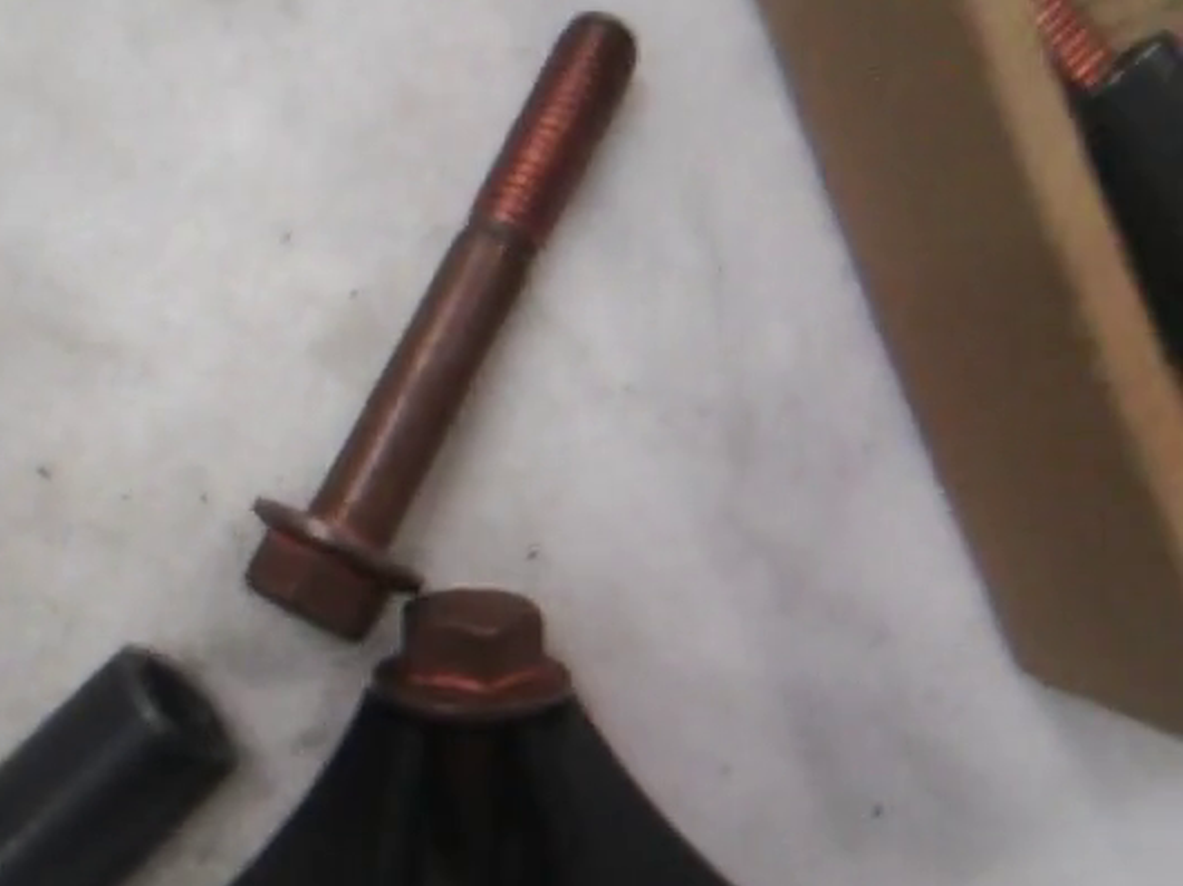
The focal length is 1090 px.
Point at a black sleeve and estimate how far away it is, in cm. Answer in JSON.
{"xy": [56, 826], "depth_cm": 11.0}
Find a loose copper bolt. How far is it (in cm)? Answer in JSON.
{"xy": [427, 376], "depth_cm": 11.8}
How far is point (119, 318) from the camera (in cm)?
12.4
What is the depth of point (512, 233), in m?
0.121
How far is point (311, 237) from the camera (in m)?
0.127
